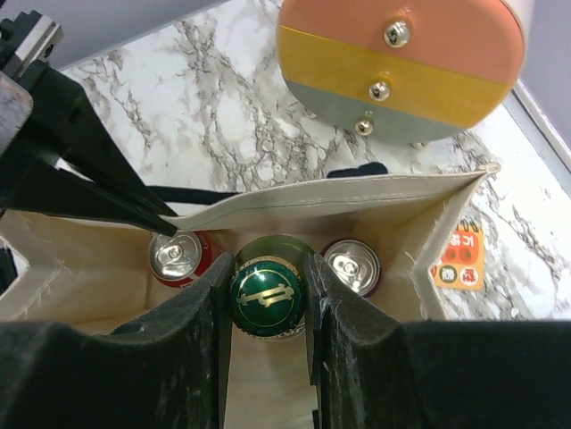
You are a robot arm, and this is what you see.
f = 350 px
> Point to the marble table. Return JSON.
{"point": [223, 116]}
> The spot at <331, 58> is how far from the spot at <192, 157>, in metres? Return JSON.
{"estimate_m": 0.242}
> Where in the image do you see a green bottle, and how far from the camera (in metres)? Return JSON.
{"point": [268, 297], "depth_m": 0.097}
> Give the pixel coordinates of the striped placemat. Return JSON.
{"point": null}
